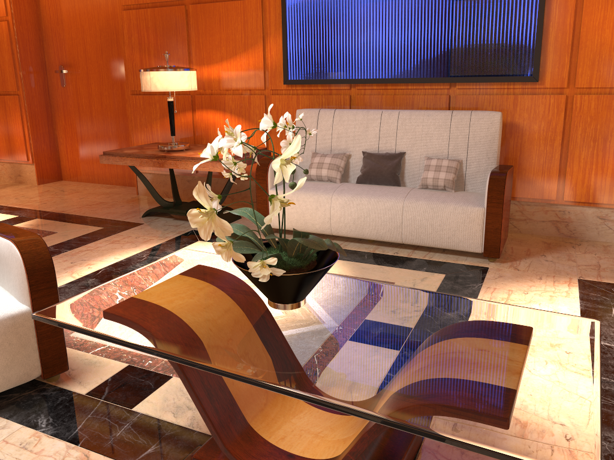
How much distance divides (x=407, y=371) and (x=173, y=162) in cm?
324

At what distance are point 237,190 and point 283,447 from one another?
11.9 ft

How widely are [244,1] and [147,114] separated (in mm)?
1522

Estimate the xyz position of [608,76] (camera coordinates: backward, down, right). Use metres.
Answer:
(-3.56, -0.88, 2.02)

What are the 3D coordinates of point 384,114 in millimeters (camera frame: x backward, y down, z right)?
(-4012, -716, 582)

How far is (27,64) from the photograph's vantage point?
19.7ft

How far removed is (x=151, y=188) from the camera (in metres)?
4.59

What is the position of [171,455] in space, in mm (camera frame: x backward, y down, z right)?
(-1731, 805, -440)

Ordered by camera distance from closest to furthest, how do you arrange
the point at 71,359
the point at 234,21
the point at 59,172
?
the point at 71,359 → the point at 234,21 → the point at 59,172

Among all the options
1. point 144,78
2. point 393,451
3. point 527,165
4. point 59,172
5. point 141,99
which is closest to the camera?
point 393,451

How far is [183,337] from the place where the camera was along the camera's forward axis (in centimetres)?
148

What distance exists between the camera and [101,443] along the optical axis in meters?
1.79

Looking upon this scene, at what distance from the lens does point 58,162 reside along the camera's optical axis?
21.3 feet

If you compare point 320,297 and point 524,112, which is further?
point 524,112

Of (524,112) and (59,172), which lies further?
(59,172)

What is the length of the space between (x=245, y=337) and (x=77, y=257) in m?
2.64

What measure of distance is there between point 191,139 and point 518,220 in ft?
9.94

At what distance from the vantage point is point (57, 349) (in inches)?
83.6

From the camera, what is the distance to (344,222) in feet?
12.5

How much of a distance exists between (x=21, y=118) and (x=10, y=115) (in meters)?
0.17

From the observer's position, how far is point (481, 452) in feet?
3.36

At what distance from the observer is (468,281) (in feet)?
10.3
